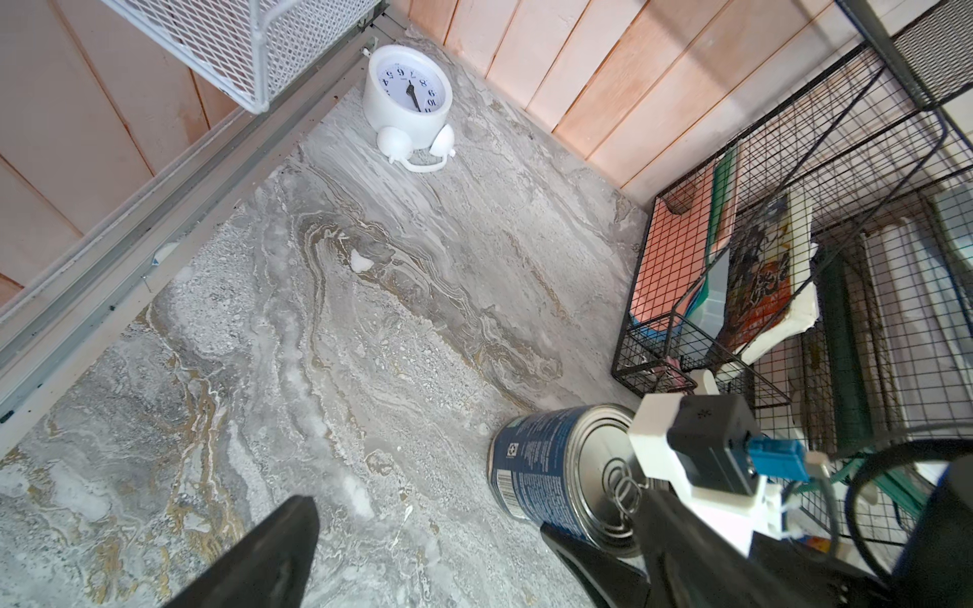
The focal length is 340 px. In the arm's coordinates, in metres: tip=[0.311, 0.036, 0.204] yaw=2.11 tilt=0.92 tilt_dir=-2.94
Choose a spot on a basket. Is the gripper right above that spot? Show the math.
Basket: pixel (214, 39)
Going straight down, the gripper lands at: (374, 474)
Offset right in the picture ~ -0.121 m
Offset up in the picture ~ 0.197 m
Picture right, in the arm's axes = (cos(yaw), sin(yaw)) = (cos(2.11), sin(2.11)) = (-0.513, 0.858)
Picture up, in the arm's axes = (-sin(yaw), cos(yaw)) = (-0.858, -0.513)
Move = offset right * picture right + offset up * picture up = -0.121 * (-0.513, 0.858) + 0.197 * (-0.858, -0.513) = (-0.107, -0.205) m
Target = tip + move = (0.311, 0.036) + (-0.107, -0.205) = (0.204, -0.169) m
Length of the move = sqrt((-0.107)**2 + (-0.205)**2) = 0.231 m
Lined up (within 0.02 m)? 0.231 >= 0.02, so no
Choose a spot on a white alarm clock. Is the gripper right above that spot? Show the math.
White alarm clock: pixel (407, 85)
Going straight down, the gripper lands at: (374, 474)
Offset right in the picture ~ -0.010 m, ignoring height (the point only appears right of the landing spot because of the viewpoint)
Offset up in the picture ~ 0.347 m
Picture right, in the arm's axes = (cos(yaw), sin(yaw)) = (cos(2.11), sin(2.11)) = (-0.513, 0.858)
Picture up, in the arm's axes = (-sin(yaw), cos(yaw)) = (-0.858, -0.513)
Move = offset right * picture right + offset up * picture up = -0.010 * (-0.513, 0.858) + 0.347 * (-0.858, -0.513) = (-0.293, -0.187) m
Target = tip + move = (0.311, 0.036) + (-0.293, -0.187) = (0.018, -0.151) m
Length of the move = sqrt((-0.293)**2 + (-0.187)**2) = 0.348 m
Lined up (within 0.02 m)? 0.348 >= 0.02, so no
